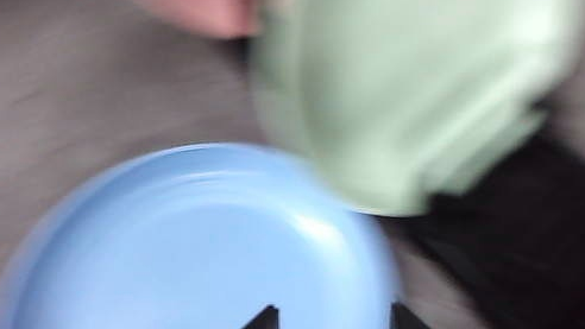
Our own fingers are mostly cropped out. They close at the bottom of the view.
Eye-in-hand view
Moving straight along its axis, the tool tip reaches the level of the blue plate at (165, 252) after 164 mm.
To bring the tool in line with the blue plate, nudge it left.
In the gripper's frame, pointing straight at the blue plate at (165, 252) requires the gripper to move down.
